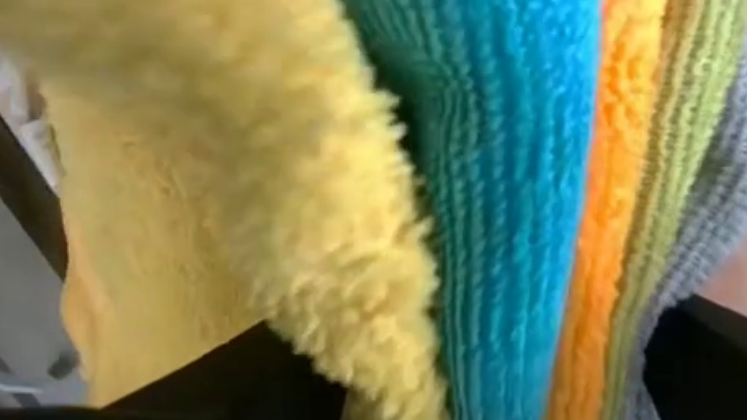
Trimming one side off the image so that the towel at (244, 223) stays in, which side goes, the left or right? right
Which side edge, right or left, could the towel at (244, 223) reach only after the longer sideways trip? right
